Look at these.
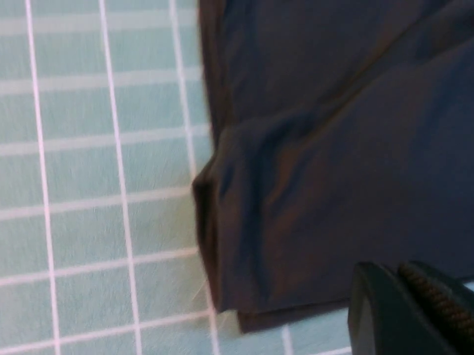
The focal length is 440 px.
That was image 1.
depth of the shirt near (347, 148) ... 321 millimetres
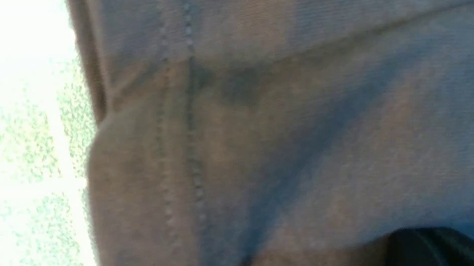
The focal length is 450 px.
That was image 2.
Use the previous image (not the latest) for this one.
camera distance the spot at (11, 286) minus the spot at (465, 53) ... -73 millimetres
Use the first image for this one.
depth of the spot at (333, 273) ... 306 millimetres
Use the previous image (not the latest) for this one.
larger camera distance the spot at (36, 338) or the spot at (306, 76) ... the spot at (306, 76)
